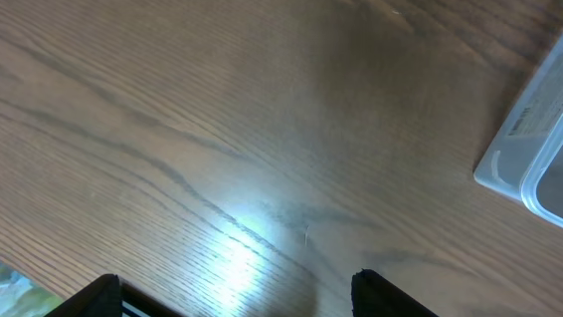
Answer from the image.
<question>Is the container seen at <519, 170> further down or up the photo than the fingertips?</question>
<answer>Up</answer>
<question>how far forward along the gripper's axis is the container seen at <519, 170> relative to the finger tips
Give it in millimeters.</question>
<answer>Roughly 136 mm</answer>
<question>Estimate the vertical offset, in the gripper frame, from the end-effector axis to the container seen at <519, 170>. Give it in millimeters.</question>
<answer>Down 28 mm</answer>
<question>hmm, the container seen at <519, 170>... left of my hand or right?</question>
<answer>Right</answer>
